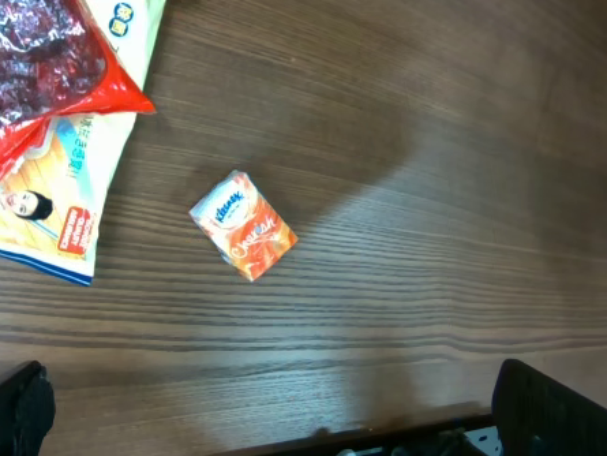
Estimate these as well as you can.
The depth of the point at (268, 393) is 40.6 cm.
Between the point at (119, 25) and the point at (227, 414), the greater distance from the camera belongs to the point at (227, 414).
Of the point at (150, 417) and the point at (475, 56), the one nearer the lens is the point at (150, 417).
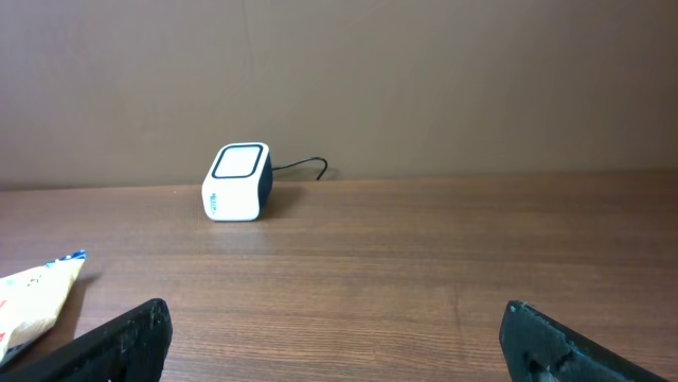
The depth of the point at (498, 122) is 56.3 cm.
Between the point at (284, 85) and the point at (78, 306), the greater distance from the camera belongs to the point at (284, 85).
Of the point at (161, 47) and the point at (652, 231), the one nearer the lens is the point at (652, 231).
